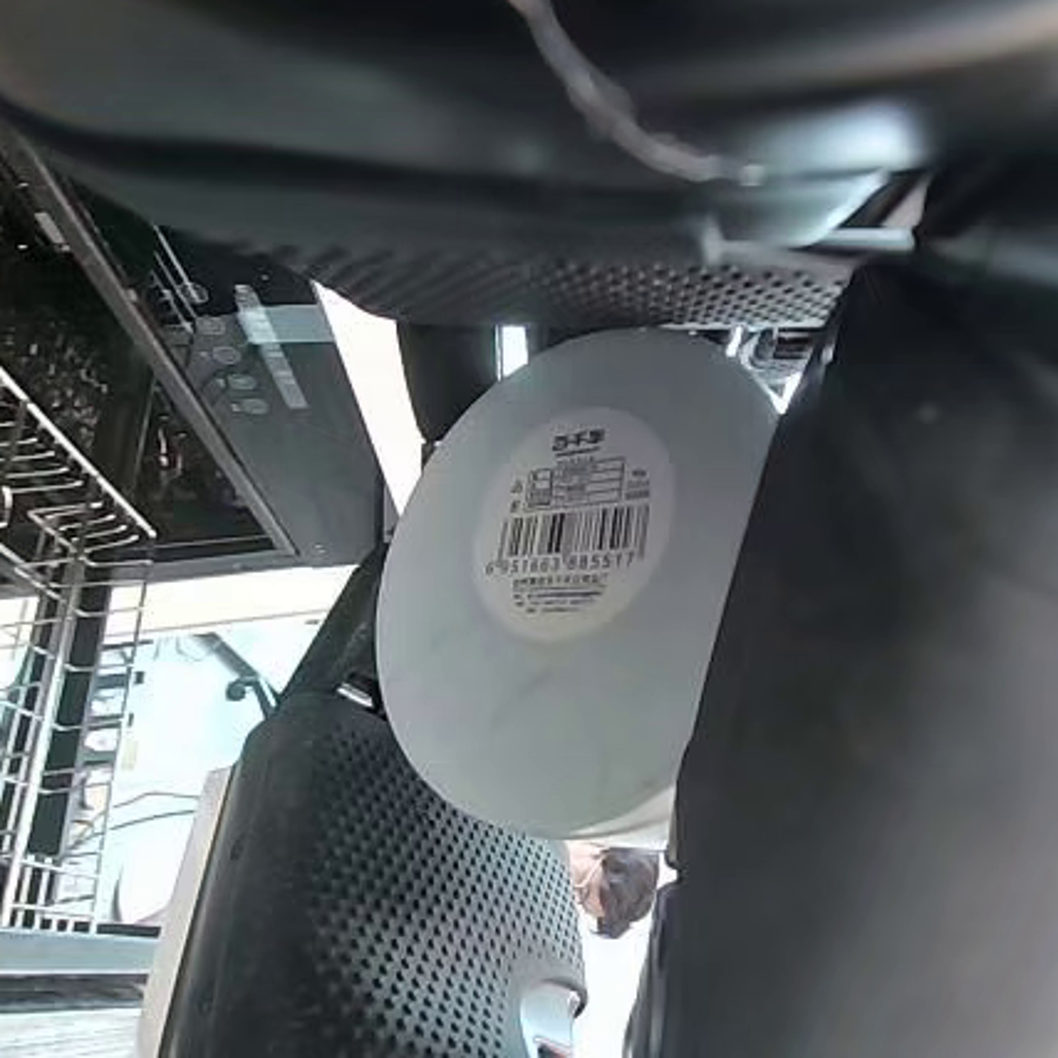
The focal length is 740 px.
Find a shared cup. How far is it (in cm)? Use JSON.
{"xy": [541, 690], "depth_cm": 8.0}
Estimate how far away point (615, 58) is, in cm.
4.1
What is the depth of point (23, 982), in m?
0.291
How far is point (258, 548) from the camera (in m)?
0.713
